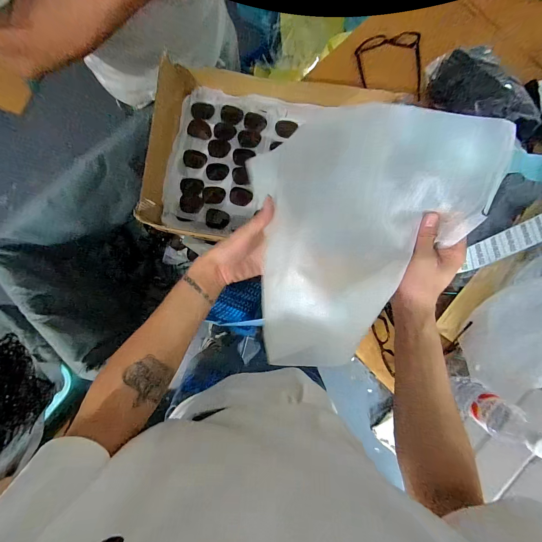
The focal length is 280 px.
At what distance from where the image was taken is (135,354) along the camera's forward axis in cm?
33.2

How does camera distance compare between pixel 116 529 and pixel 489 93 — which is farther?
pixel 489 93

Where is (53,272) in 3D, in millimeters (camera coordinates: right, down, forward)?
(-606, 3, 774)

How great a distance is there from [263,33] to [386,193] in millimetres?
1000

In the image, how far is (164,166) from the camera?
0.566 meters

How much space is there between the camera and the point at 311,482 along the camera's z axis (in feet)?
0.841

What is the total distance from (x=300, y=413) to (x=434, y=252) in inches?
10.57

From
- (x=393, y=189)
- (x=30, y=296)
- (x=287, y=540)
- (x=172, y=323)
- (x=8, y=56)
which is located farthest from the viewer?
(x=30, y=296)

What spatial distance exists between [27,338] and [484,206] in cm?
131.2

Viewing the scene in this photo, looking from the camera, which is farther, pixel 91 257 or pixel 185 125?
pixel 91 257

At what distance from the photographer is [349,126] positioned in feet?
0.954

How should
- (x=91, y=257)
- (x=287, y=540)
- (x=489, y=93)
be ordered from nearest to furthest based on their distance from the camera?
(x=287, y=540), (x=489, y=93), (x=91, y=257)

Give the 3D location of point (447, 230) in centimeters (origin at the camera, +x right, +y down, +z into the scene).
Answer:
(20.7, -4.7, 32.5)

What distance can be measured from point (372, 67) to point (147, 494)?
0.798 meters

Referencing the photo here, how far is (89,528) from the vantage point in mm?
203

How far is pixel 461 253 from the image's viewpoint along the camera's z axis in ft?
1.063

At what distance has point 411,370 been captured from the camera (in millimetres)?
340

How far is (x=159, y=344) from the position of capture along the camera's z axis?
13.51 inches

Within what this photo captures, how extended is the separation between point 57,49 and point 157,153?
18.8 centimetres

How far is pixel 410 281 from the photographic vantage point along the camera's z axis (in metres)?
0.335

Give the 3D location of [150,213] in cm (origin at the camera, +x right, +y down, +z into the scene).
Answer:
(-22.6, -10.7, 52.0)

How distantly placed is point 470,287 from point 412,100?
1.354ft

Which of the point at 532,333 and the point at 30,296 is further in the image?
the point at 30,296
